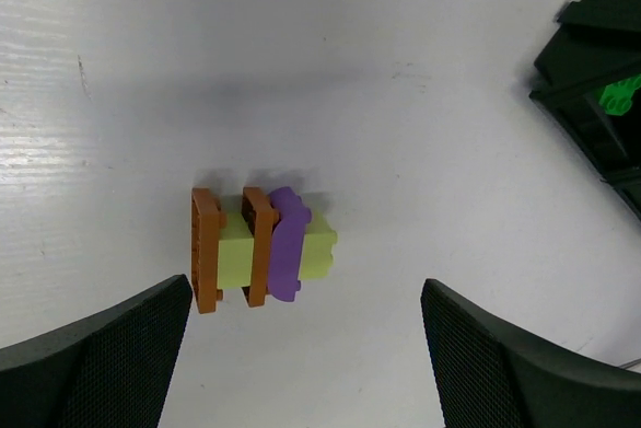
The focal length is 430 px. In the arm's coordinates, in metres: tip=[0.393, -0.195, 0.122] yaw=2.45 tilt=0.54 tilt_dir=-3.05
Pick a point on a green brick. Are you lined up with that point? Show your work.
Green brick: pixel (620, 92)
Where the gripper would land: (233, 172)
Error right in the picture ≈ 0.271 m
Error up in the picture ≈ 0.031 m
Picture right, in the arm's axes = (cos(yaw), sin(yaw)) = (cos(2.45), sin(2.45)) = (-0.770, 0.638)
Picture up, in the arm's axes = (-sin(yaw), cos(yaw)) = (-0.638, -0.770)
Move = error right × picture right + error up × picture up = 0.271 × (-0.770, 0.638) + 0.031 × (-0.638, -0.770) = (-0.228, 0.149) m
Goal = tip + move = (0.393, -0.195) + (-0.228, 0.149) = (0.165, -0.046) m
Distance to move = √((-0.228)² + 0.149²) = 0.272 m
Lined up (within 0.02 m)? 0.272 ≥ 0.02, so no
